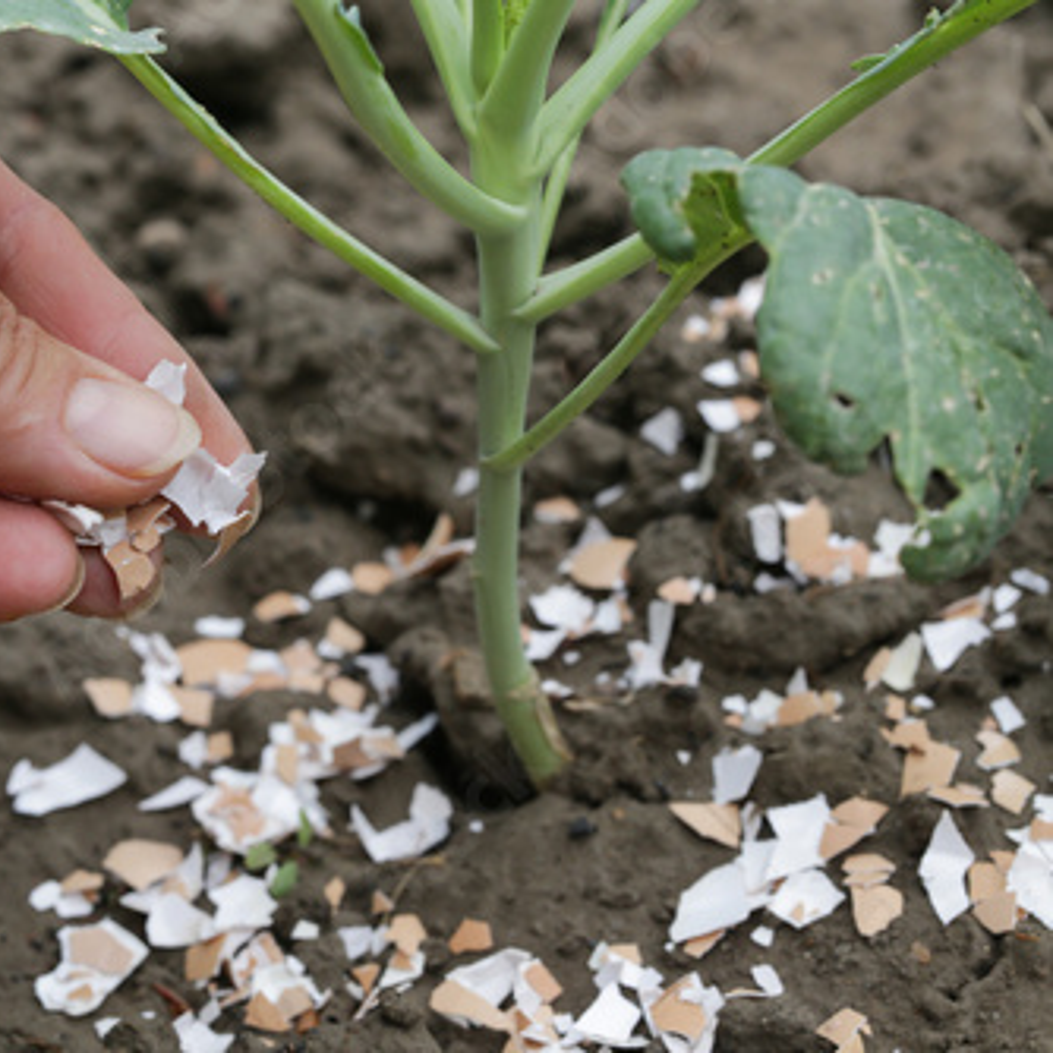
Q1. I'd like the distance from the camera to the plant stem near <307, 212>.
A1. It's 288 millimeters away.

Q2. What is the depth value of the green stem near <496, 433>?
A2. 310 millimeters or so.

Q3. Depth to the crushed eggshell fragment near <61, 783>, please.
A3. It's roughly 358 millimeters from the lens.

